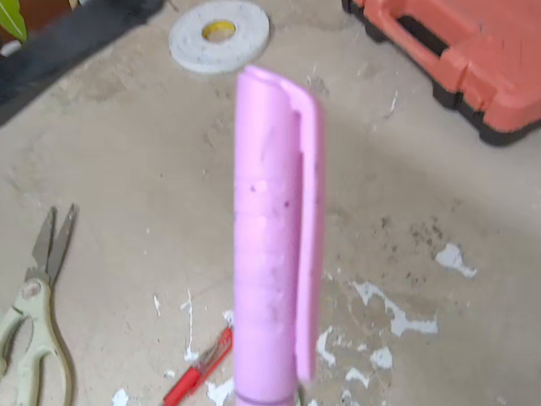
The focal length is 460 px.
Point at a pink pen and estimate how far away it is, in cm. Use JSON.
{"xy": [278, 115], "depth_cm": 7.8}
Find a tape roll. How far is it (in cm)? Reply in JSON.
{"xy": [221, 31], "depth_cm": 55.4}
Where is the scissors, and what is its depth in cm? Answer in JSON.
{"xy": [32, 306], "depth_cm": 36.7}
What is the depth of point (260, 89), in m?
0.078
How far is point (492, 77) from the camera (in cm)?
38.6
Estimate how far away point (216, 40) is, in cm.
54.4
